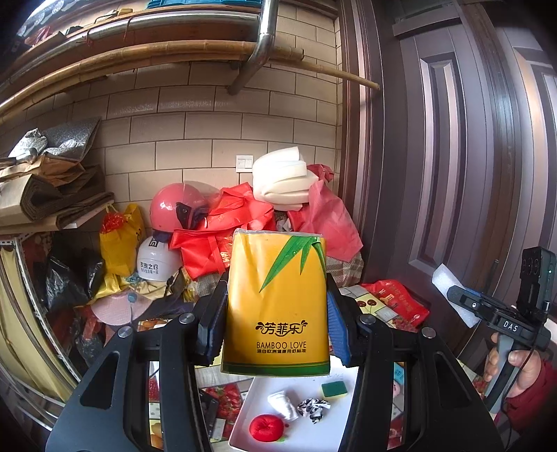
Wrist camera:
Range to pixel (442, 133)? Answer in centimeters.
Depth: 64.6 centimeters.
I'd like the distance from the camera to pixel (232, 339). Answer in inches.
3.3 inches or so.
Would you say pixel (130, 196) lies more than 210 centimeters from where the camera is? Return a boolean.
False
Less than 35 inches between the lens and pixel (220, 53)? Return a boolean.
True
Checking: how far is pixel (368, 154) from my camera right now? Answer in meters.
Somewhere near 0.891 meters.
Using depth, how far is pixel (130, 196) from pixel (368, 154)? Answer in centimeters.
About 113.5 centimeters apart.
